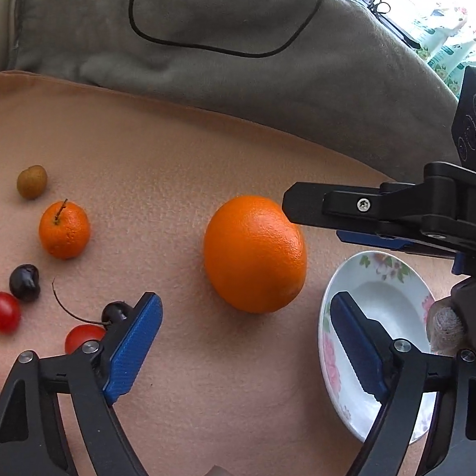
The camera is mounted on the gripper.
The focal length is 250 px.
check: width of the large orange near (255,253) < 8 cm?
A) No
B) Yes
B)
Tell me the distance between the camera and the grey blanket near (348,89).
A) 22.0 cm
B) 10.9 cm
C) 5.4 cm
A)
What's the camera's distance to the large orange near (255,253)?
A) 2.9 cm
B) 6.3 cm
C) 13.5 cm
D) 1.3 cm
C)
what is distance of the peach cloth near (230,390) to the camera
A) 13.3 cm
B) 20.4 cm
A)
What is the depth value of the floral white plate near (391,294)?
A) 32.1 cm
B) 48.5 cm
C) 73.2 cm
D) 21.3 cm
D)
